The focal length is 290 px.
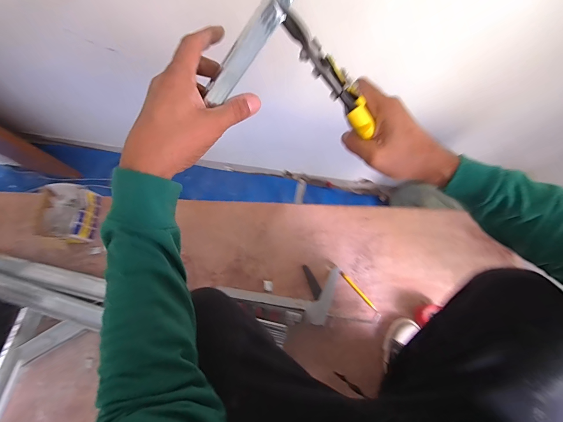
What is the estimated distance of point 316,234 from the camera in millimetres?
785

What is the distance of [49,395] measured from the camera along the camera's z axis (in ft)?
2.268

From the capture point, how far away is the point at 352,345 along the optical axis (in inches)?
28.01

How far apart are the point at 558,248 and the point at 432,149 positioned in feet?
0.561

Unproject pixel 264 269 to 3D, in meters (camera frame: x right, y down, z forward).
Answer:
(-0.044, 0.152, 0.763)

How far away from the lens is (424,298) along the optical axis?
72.1 centimetres

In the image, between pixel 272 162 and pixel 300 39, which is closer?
pixel 300 39

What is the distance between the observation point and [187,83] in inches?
11.10

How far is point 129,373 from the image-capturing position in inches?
10.56

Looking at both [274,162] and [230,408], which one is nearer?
[230,408]

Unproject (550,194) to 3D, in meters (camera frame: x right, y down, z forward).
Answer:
(0.300, -0.018, 0.329)

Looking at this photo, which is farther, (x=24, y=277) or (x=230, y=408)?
(x=24, y=277)

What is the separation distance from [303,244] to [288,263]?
63 mm

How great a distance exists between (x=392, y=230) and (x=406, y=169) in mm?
451

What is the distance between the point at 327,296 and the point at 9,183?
1867 millimetres

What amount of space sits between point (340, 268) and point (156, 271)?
1.800 ft

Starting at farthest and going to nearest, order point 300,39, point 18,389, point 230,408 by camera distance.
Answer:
point 18,389 → point 230,408 → point 300,39

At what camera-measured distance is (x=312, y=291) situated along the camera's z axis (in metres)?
0.731

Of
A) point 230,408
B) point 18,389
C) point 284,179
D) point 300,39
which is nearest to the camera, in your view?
point 300,39

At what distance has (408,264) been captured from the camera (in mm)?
762

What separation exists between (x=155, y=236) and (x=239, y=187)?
1.335 metres

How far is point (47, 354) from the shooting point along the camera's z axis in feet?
2.314

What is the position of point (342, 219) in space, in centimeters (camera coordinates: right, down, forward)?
(16.4, 2.4, 79.3)
